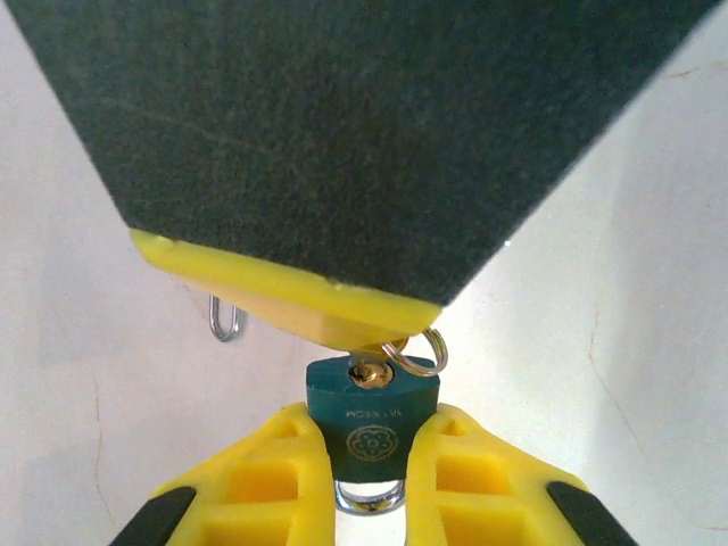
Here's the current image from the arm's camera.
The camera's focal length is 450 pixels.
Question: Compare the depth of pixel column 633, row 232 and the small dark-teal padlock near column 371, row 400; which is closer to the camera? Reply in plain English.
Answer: The small dark-teal padlock near column 371, row 400.

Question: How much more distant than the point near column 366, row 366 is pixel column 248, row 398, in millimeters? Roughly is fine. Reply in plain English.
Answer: By about 147 millimetres.

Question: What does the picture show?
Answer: Yellow gripper fingers hold a dark-teal padlock above a pale surface, with a metal ring by its keyhole, a metal loop to the left, and a large dark panel with a yellow edge overhead.

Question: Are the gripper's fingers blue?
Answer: No, the gripper's fingers are yellow.

